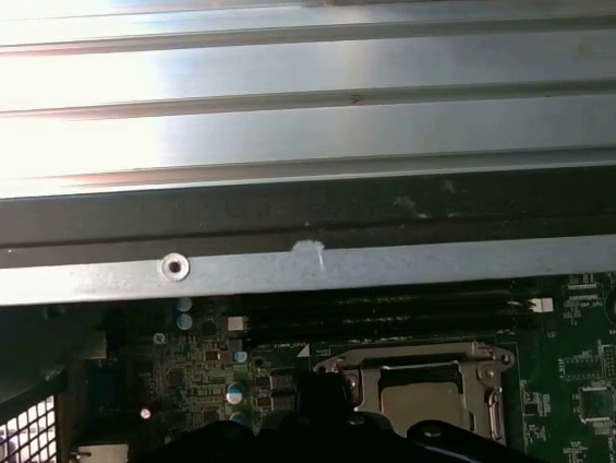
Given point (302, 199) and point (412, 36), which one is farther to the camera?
point (412, 36)

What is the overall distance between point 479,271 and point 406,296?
15.1cm

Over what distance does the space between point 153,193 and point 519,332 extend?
0.700 ft

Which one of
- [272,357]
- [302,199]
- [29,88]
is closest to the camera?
[302,199]

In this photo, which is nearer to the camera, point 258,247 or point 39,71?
point 258,247

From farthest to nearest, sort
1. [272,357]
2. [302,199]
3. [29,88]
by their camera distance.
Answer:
[29,88], [272,357], [302,199]

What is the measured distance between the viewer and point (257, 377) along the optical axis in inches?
8.64

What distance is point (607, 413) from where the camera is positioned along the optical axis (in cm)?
22.7

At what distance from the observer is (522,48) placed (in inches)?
10.18

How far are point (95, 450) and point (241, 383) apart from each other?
7.1 cm

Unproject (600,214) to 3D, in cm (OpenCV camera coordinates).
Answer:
(5.1, -0.3, 7.7)

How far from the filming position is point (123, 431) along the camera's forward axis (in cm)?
19.7

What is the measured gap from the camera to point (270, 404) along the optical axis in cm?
21.9

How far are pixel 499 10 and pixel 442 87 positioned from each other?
0.195 feet

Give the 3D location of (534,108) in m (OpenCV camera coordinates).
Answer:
(0.134, -0.073, 0.258)

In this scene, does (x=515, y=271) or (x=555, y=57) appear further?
(x=555, y=57)

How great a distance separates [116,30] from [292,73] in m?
0.108

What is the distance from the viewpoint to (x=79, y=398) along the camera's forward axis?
0.639 ft

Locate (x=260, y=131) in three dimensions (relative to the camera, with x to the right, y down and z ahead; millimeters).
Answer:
(-28, -59, 253)

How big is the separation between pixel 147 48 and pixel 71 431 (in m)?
0.207

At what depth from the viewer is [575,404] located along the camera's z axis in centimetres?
22.7

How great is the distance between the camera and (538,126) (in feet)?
0.847

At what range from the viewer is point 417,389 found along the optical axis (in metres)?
0.215
